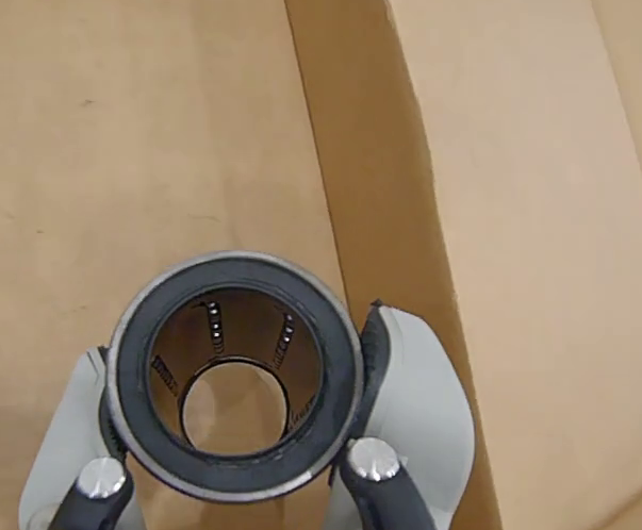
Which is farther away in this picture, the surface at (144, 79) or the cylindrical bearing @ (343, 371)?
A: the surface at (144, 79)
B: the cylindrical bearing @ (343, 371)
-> A
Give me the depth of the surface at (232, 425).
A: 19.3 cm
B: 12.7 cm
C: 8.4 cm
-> A
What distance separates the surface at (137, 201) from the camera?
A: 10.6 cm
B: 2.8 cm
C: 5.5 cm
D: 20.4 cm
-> D
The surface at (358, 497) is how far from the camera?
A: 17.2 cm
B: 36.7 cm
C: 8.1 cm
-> C
